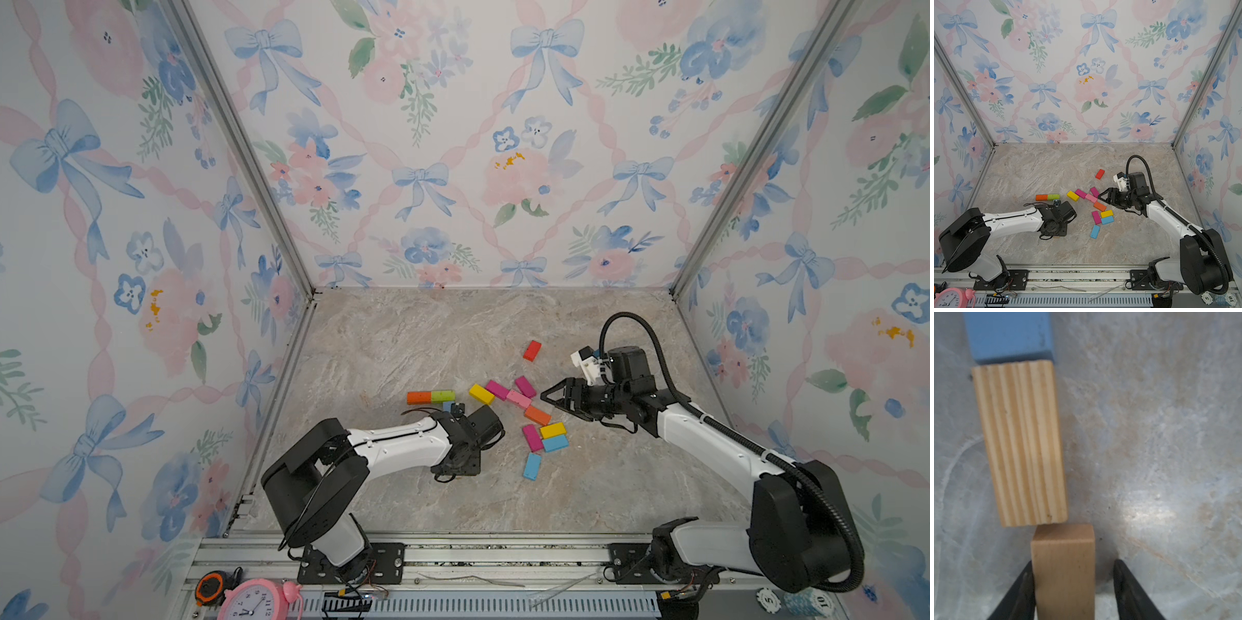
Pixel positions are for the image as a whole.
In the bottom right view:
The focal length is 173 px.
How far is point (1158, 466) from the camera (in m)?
0.080
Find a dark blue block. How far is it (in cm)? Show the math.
Location: (1009, 335)
Endpoints: (967, 338), (1052, 333)
Apparent size = sqrt((1052 - 967)^2 + (338 - 333)^2) = 85 px
Real size ≈ 2.9 cm
Depth = focal length * real size / apparent size = 173 * 2.9 / 85 = 5.9 cm
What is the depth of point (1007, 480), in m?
0.069
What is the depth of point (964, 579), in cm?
9.4
